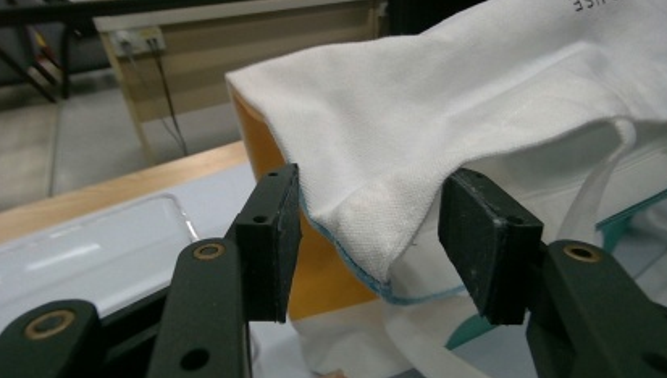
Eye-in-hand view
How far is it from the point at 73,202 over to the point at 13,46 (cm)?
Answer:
approx. 287.8cm
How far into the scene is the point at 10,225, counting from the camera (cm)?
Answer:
approx. 38.3cm
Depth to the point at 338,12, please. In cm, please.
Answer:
approx. 164.2cm
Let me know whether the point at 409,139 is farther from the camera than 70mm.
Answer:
yes
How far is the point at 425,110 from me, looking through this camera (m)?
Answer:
approx. 0.150m
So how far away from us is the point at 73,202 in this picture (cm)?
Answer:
approx. 40.9cm
